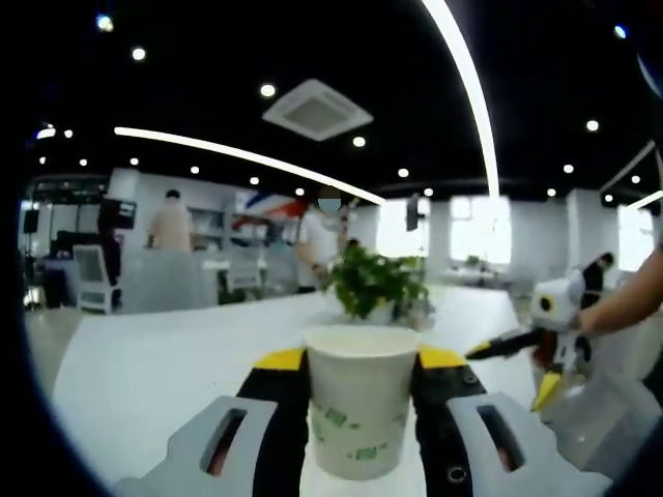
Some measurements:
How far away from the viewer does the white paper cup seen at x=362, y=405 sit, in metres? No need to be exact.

0.08

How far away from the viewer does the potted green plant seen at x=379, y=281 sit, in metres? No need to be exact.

0.71

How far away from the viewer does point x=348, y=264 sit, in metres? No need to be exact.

0.76

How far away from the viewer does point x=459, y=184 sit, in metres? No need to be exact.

4.44

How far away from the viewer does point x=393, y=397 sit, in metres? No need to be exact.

0.08

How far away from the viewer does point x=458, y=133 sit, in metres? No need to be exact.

2.74

